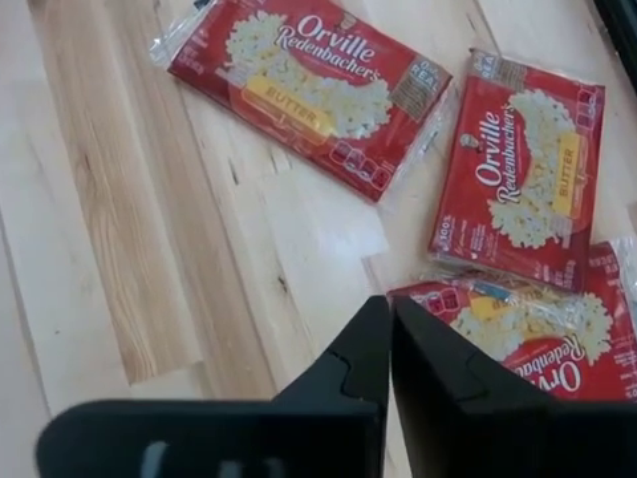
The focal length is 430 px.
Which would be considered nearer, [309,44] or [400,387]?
[400,387]

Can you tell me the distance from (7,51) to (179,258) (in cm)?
17.1

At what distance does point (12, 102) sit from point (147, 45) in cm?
8.9

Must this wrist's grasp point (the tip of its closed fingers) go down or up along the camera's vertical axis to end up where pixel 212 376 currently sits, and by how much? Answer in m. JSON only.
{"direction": "down", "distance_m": 0.062}

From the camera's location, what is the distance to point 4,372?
9.79 inches

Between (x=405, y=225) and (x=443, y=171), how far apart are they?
0.157 ft

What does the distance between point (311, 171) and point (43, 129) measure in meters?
0.166

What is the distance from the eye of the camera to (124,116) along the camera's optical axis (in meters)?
0.281

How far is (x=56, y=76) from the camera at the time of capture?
0.282m

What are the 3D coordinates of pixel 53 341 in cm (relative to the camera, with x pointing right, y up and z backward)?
(-15.0, -5.9, -25.4)

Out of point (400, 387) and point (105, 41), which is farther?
point (105, 41)

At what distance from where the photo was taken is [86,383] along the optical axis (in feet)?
0.822

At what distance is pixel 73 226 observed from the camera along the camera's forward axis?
267 millimetres

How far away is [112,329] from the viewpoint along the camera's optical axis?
0.844 ft

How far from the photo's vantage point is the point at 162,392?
0.252 m

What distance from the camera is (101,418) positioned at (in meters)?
0.034

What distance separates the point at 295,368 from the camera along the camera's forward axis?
0.855 feet

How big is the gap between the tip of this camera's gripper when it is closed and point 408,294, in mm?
167

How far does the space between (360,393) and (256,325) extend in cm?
21.1

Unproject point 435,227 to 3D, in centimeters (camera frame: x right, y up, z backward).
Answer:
(7.5, 0.7, -27.1)

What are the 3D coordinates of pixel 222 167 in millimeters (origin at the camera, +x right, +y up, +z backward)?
(-61, 45, -280)

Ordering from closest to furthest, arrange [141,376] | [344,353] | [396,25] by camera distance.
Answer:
1. [344,353]
2. [141,376]
3. [396,25]

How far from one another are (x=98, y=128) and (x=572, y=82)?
1.083 feet

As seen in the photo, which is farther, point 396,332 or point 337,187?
point 337,187

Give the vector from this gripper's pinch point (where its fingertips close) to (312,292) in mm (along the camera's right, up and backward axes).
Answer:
(-22, -15, -162)

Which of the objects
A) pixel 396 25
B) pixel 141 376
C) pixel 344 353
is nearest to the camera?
pixel 344 353

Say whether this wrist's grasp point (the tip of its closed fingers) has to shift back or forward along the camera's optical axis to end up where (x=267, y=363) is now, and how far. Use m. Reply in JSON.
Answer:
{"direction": "forward", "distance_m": 0.152}
